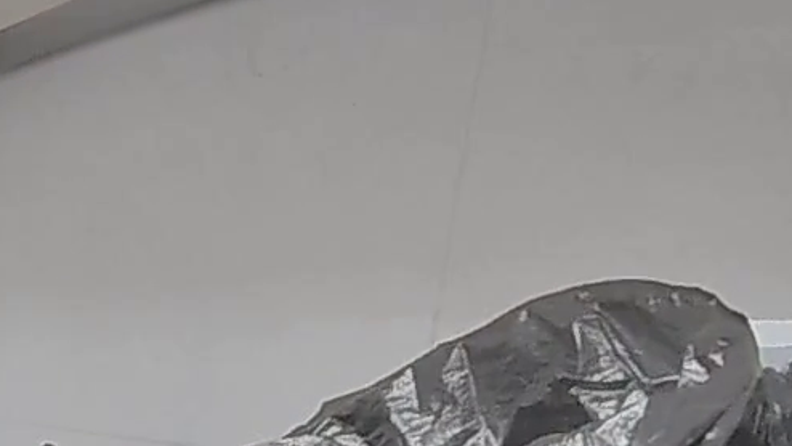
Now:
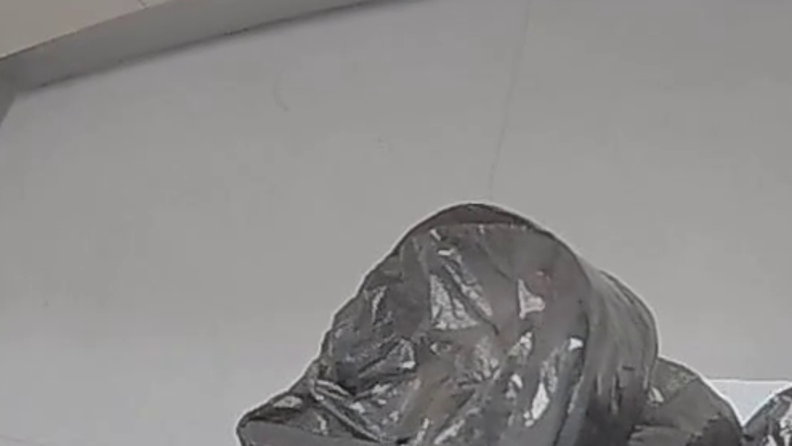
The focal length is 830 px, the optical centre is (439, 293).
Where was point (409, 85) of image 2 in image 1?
[381, 47]
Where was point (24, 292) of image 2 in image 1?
[13, 276]
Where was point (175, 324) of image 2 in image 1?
[162, 299]
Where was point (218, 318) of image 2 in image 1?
[204, 290]
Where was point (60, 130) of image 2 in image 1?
[39, 111]
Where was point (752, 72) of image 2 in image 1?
[723, 18]
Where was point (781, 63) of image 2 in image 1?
[752, 7]
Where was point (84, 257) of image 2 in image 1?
[69, 237]
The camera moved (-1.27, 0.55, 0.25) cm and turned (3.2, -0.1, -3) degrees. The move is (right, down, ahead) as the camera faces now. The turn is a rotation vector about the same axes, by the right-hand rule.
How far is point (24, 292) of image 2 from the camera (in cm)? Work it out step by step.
Same point in image 1: (13, 276)
Lens distortion: too large to triangulate
Depth by eye ≈ 83.5 cm
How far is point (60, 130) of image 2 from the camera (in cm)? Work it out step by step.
Same point in image 1: (39, 111)
Lens distortion: too large to triangulate
Depth by eye ≈ 95.3 cm
